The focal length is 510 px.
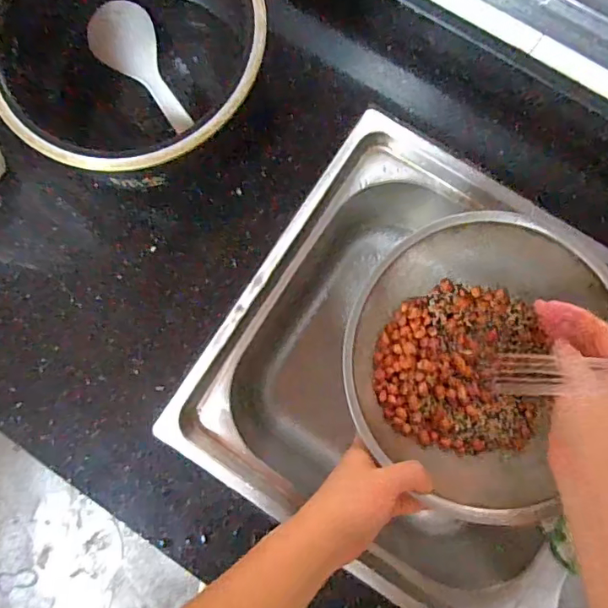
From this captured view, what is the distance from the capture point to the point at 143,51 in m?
0.496

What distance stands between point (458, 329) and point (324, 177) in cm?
20.5

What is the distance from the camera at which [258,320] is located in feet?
1.740

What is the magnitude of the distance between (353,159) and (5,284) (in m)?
0.384

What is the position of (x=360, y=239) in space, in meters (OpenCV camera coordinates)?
(0.073, -0.085, 0.670)

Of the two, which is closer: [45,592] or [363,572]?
[363,572]

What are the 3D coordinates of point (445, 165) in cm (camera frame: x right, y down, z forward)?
(14.4, -14.2, 52.2)

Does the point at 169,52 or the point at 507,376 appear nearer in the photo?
the point at 507,376

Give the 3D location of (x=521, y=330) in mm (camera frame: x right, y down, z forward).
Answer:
(198, 24, 473)

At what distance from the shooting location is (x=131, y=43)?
491 millimetres

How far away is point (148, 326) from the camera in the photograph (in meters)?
0.518

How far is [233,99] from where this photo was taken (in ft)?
1.339

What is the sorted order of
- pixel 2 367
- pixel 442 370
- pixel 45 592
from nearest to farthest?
pixel 442 370 → pixel 2 367 → pixel 45 592

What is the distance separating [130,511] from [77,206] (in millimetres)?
311

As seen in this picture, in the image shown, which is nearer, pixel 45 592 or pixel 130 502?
pixel 130 502

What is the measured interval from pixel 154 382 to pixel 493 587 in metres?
0.380

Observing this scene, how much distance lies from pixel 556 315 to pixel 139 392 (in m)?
0.388

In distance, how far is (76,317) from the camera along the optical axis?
1.697 feet

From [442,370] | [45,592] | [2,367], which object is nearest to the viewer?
[442,370]

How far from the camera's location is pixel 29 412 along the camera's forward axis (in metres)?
0.503

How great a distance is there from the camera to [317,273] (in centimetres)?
66.6

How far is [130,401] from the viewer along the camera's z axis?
0.512m

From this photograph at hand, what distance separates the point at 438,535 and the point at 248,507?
0.618 feet
